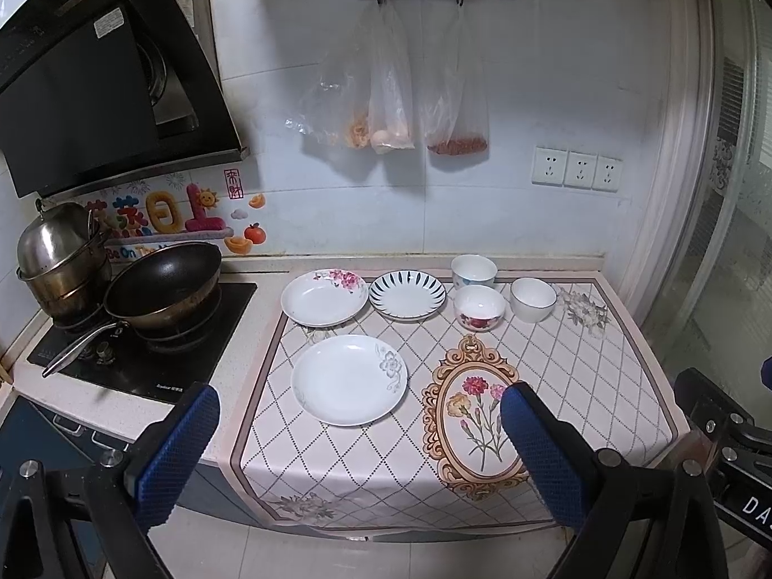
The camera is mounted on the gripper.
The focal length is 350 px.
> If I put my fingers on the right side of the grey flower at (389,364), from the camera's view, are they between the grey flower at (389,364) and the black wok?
no
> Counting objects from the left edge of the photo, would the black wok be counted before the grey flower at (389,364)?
yes
